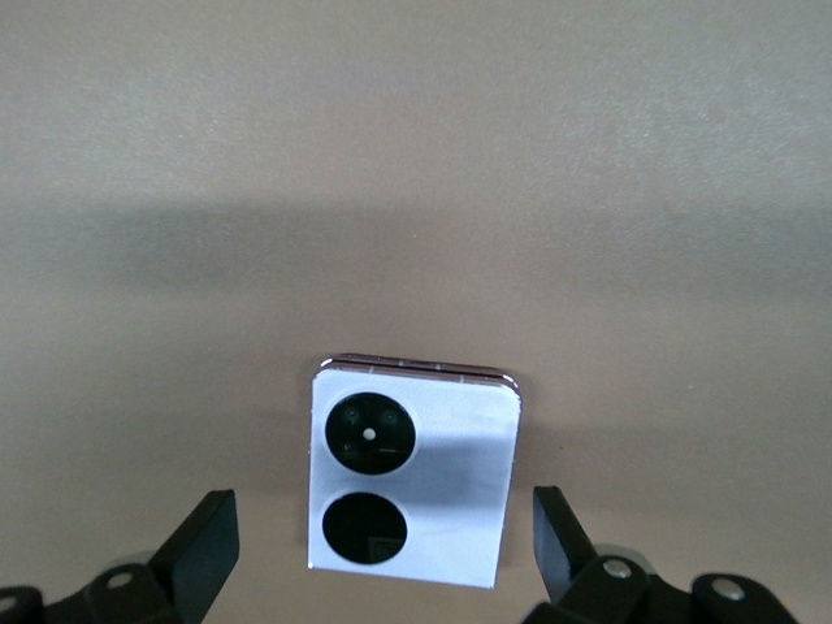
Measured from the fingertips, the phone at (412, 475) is 1.6 centimeters away.
